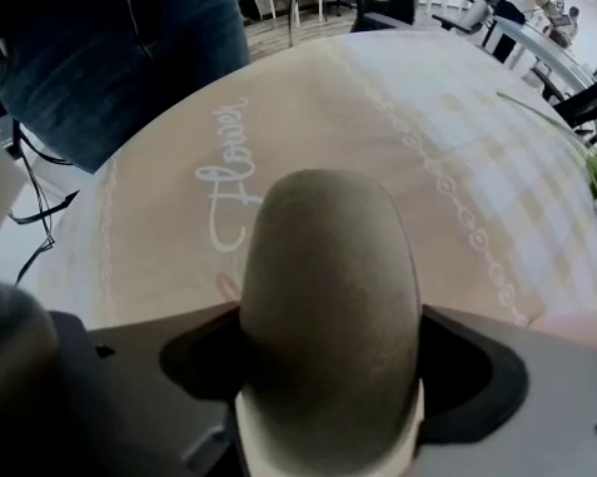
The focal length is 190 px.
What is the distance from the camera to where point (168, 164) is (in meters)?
0.174

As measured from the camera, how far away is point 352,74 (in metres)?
0.165

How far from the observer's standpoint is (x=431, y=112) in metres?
0.137

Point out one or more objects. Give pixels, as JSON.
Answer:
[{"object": "glasses case", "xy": [328, 316]}]

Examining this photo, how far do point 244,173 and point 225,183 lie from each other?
1.8cm

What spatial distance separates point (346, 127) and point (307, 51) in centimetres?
16.7

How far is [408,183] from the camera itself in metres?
0.126

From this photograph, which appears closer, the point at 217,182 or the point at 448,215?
the point at 448,215

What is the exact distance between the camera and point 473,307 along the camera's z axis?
96 millimetres

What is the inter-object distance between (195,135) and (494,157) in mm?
315

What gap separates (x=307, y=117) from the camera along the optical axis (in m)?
0.158

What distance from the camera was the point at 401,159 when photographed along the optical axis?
0.131 m

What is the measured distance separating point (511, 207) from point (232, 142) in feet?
0.885

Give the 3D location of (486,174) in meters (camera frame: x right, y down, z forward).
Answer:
(0.170, -0.054, 0.112)

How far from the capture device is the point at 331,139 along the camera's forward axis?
0.147 meters

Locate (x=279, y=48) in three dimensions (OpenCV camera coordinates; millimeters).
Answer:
(-236, -1508, 1092)

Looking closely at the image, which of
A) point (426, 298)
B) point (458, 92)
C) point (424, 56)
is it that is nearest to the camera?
point (426, 298)

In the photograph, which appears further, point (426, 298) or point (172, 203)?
point (172, 203)
